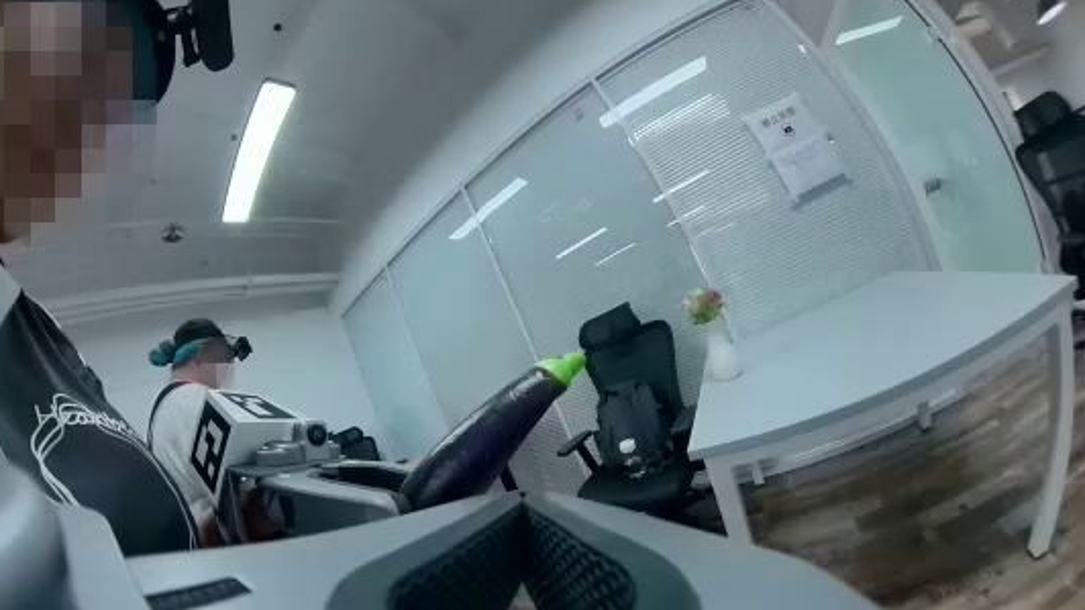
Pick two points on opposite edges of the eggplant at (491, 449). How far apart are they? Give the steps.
Actual size: about 3.6 cm
Endpoints: (465, 421), (507, 466)
Size in the image = sqrt((507 - 465)^2 + (466 - 421)^2) = 62 px
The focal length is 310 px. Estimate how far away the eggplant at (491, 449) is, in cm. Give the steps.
Depth = focal length * actual size / size in the image = 310 * 3.6 / 62 = 18.0 cm
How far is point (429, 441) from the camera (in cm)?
274.4
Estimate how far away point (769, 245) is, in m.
1.209
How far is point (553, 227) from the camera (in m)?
1.781
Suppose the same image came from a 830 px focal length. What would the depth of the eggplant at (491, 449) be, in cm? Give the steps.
Depth = focal length * actual size / size in the image = 830 * 3.6 / 62 = 48.2 cm
